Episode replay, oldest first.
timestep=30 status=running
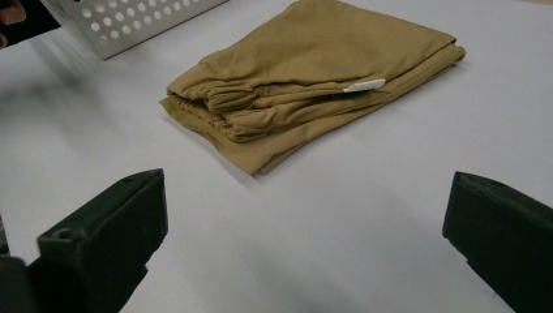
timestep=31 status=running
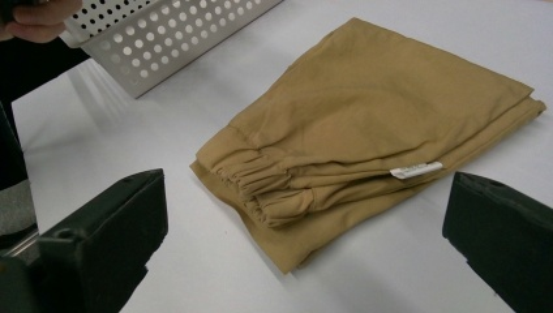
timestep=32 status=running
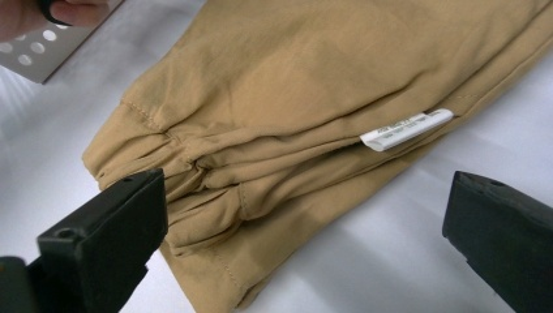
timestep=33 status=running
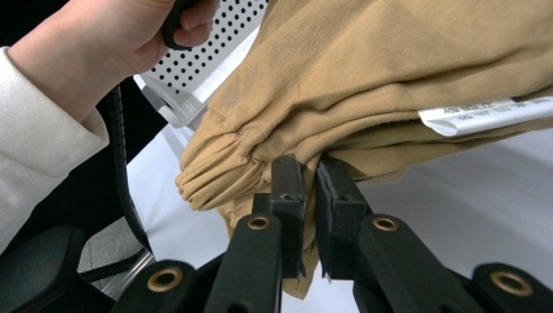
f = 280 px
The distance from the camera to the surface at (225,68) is 45.1cm.
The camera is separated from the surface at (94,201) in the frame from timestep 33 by 117.1cm.
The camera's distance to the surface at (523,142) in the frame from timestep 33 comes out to 19.5cm.
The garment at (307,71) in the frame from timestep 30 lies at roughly 23.4cm from the camera.
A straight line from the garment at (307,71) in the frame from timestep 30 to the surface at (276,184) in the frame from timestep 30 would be 10.0cm long.
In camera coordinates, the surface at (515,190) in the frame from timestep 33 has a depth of 18.3cm.
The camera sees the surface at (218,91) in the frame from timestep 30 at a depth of 19.8cm.
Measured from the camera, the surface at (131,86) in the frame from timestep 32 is 15.4cm away.
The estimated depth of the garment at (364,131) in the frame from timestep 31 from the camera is 20.9cm.
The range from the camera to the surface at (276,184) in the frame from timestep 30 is 19.4cm.
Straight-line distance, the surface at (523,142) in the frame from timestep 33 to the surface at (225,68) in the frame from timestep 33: 38.3cm.
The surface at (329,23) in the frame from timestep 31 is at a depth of 34.4cm.
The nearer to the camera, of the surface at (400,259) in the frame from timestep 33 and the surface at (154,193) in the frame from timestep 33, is the surface at (400,259) in the frame from timestep 33.
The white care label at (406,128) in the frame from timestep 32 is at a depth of 9.3cm.
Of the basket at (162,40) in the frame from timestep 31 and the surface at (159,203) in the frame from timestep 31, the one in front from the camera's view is the surface at (159,203) in the frame from timestep 31.
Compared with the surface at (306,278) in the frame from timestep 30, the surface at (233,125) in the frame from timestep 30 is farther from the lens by 5.0cm.
